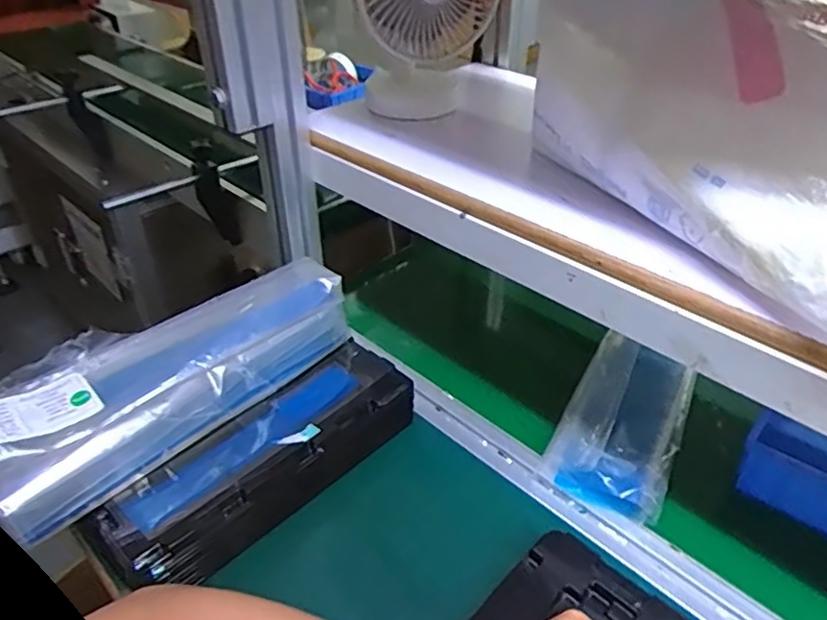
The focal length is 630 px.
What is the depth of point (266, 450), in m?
0.527
